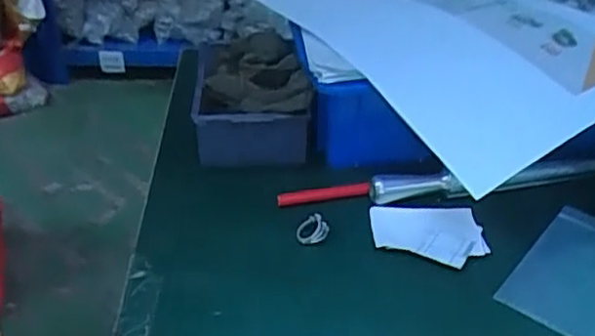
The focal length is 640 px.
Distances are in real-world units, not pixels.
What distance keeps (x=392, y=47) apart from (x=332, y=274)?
0.744 feet

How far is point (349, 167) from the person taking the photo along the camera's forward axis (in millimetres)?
538

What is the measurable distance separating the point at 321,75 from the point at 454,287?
0.616ft

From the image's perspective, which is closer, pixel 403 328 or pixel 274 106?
pixel 403 328

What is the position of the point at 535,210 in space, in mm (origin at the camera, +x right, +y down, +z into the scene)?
(180, 32, 484)

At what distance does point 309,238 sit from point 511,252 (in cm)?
14.3

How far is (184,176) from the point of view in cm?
58.8

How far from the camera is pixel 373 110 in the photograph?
19.66 inches

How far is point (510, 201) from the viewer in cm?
49.5

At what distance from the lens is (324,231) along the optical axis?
469mm

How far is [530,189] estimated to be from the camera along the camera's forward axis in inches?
19.81

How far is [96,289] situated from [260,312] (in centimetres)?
127.4

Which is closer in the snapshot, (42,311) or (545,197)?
(545,197)

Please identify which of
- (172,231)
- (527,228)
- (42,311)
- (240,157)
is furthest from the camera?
(42,311)

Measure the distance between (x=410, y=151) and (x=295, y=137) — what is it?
9.6 cm

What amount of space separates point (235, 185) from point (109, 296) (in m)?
1.130

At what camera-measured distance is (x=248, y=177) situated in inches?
22.17

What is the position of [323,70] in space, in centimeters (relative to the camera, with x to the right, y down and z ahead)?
(2.0, -7.5, 49.5)

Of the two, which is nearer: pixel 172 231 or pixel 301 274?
pixel 301 274

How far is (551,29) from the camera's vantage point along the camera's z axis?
477mm

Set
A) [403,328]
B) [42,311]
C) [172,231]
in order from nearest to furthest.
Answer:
[403,328] < [172,231] < [42,311]

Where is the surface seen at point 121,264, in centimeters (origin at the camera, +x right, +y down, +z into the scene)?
(-43.9, 23.9, 158.7)

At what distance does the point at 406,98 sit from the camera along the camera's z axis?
0.695 m
